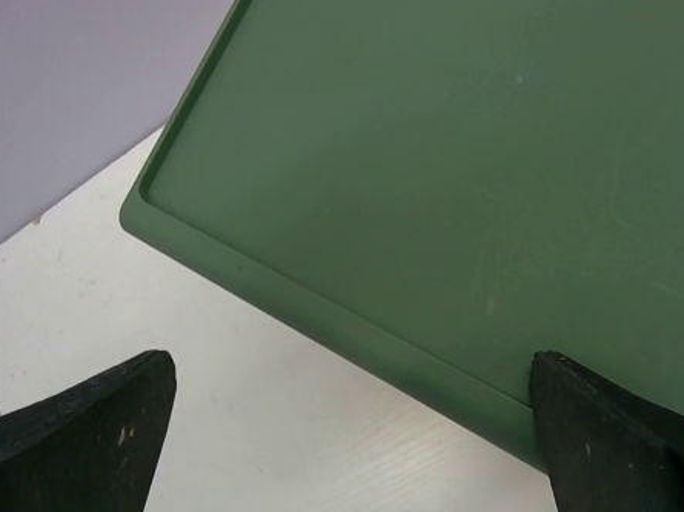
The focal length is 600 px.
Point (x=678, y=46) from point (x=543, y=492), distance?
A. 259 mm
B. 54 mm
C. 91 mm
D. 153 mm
A
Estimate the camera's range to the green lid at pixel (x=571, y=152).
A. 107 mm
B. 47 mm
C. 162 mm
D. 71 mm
C
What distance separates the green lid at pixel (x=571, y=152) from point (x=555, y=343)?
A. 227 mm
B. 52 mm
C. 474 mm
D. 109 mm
B
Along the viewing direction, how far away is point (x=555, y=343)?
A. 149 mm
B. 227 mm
A
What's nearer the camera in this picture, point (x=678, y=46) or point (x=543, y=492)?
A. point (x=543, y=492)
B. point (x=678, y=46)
B
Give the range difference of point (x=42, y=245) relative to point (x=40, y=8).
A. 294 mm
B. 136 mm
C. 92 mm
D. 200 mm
B
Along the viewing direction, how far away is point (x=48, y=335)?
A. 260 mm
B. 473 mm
B
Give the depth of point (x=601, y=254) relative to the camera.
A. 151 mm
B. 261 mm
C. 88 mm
A
